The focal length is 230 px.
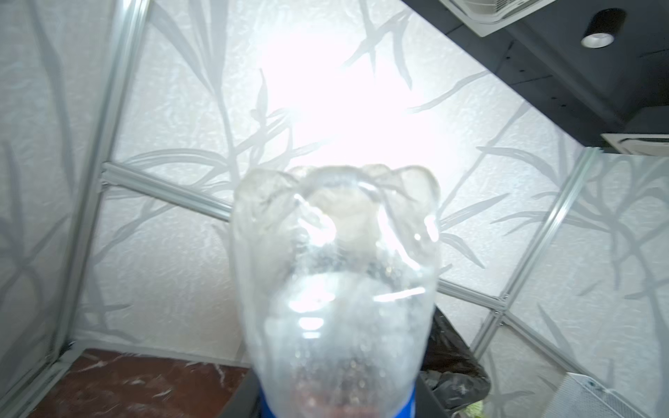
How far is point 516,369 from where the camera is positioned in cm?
74.9

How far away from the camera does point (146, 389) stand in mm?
501

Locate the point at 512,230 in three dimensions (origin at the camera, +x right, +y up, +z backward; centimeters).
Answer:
(58.4, -6.7, -76.5)

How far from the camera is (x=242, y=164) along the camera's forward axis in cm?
53.0

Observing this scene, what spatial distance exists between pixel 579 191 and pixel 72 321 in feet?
4.610

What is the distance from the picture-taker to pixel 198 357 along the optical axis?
61.2 centimetres

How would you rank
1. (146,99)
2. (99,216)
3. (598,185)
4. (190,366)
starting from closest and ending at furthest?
(146,99) → (99,216) → (190,366) → (598,185)

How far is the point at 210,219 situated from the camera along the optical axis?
54.6cm

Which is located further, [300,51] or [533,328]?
[533,328]

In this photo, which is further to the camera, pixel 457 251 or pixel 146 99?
pixel 457 251

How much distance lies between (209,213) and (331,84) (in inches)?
15.21

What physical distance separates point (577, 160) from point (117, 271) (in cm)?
131.0

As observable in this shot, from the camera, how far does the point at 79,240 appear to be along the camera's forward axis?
0.467 meters

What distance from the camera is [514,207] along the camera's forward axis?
74.3 centimetres

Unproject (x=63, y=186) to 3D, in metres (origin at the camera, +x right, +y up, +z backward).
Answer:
(-0.474, 0.036, -0.411)

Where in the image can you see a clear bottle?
(337, 289)

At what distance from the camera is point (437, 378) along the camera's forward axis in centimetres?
30.9

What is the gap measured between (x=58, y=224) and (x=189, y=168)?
0.769ft
